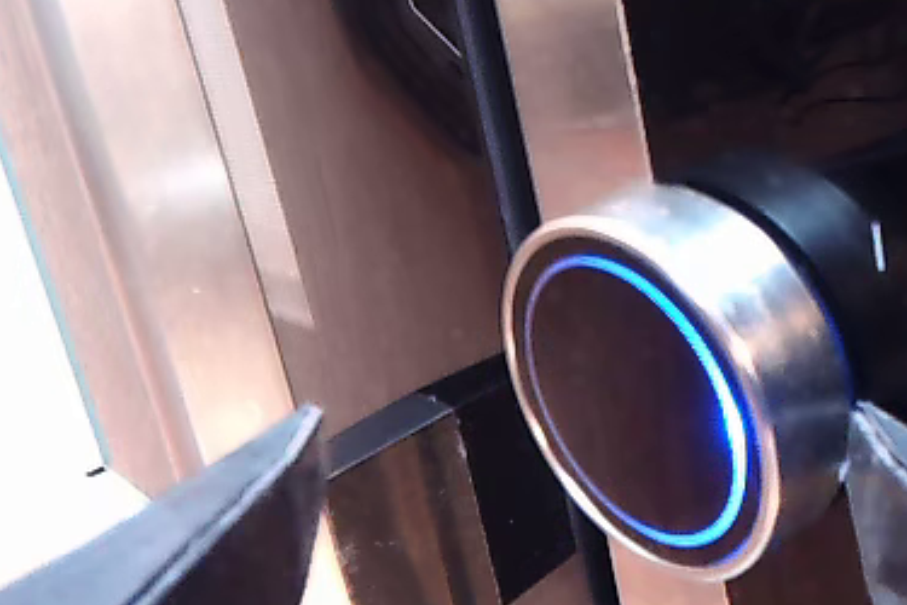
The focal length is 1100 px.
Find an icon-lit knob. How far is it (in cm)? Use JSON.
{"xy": [676, 340], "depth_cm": 12.9}
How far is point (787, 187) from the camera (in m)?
0.129
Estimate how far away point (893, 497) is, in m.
0.114
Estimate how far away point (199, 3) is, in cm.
17.0
